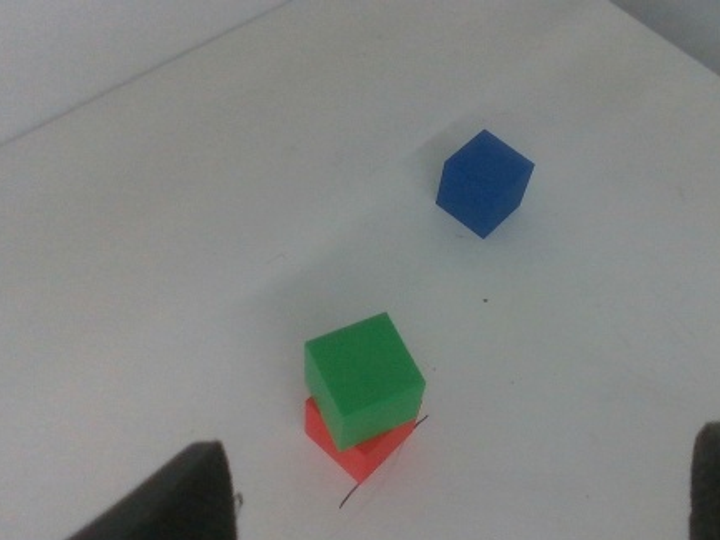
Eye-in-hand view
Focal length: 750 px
Measuring x from the photo's centre, increasing to the right, is the blue cube at pixel (488, 168)'s horizontal error negative or positive? Answer: positive
Moving the blue cube at pixel (488, 168) the greatest distance sideways to touch a side border, which border, left or right, would it touch? Answer: left
Rotate this image 180 degrees: would the green cube at pixel (366, 382) then appear higher than the blue cube at pixel (488, 168)? Answer: yes
